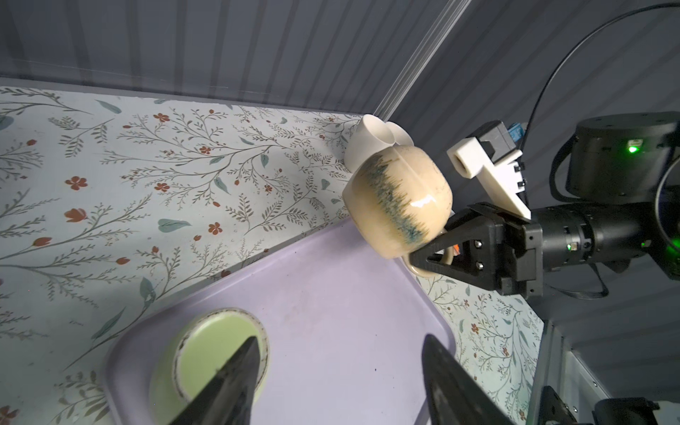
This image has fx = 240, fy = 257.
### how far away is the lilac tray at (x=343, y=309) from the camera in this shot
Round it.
Approximately 33 cm

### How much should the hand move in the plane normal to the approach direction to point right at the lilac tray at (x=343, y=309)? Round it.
Right: 1 cm / down: 17 cm

